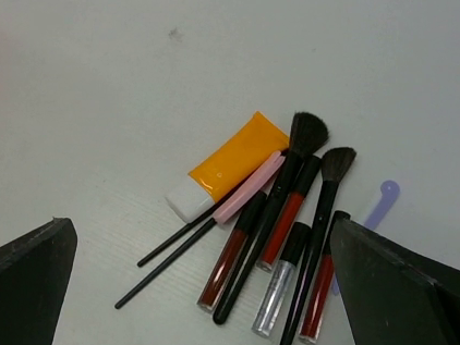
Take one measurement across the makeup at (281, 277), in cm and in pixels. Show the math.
Actual span ≈ 8.9 cm
Opposite edges: (259, 335), (302, 223)
Span in pixels = √((302 − 259)² + (335 − 223)²) = 120 px
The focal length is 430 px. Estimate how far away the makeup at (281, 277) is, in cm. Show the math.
Distance from the camera = focal length × actual span / span in pixels = 430 × 8.9 / 120 = 31.9 cm
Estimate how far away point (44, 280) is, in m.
0.122
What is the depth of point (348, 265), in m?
0.131
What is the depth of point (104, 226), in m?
0.361
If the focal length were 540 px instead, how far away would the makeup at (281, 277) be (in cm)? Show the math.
Distance from the camera = focal length × actual span / span in pixels = 540 × 8.9 / 120 = 40.0 cm
